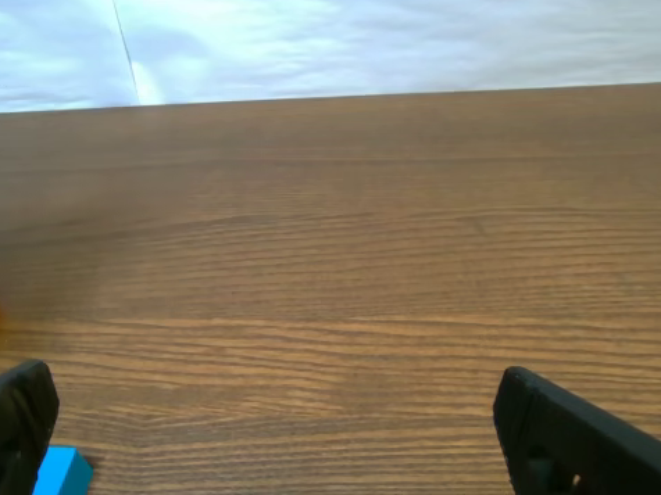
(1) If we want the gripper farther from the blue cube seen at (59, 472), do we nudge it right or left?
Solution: right
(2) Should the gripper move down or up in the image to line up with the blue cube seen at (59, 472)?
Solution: down
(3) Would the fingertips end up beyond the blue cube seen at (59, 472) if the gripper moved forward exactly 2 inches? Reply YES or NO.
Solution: NO
